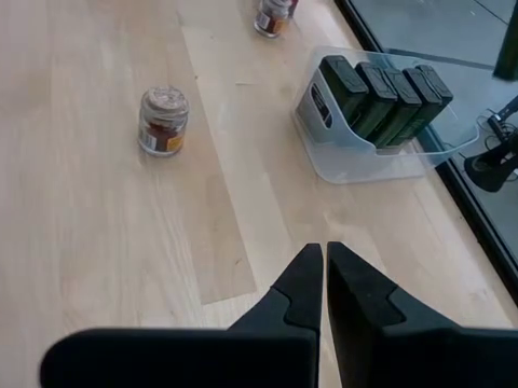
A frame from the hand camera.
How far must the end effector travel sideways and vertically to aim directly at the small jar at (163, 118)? 0.117 m to the left, 0.014 m up
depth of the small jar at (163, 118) 0.293 m
